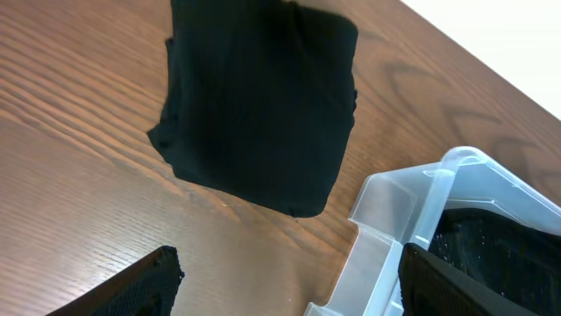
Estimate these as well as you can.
* **TCP lateral offset to the container at pixel (406, 196) (centimeters; count right as positive):** 11.2
* **forward gap from the fingertips along the approach axis to the container at pixel (406, 196) (centimeters):** 14.5
